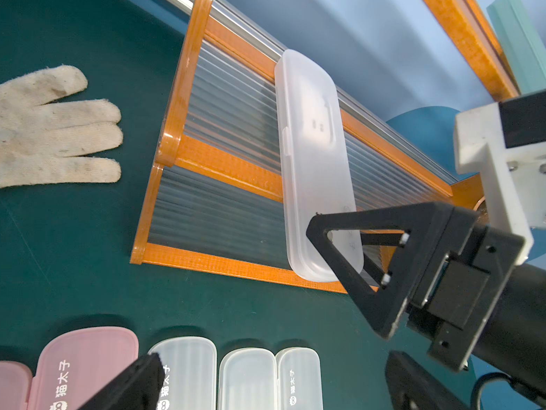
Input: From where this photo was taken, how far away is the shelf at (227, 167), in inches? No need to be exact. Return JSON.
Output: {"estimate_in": 7}
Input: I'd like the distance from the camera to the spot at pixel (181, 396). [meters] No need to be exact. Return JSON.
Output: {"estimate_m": 0.23}
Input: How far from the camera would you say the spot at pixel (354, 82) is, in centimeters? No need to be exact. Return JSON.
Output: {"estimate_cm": 47}
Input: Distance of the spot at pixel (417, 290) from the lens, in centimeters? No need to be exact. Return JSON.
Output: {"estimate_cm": 10}
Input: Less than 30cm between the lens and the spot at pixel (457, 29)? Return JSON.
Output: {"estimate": true}
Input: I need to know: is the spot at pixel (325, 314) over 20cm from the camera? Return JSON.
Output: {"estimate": true}
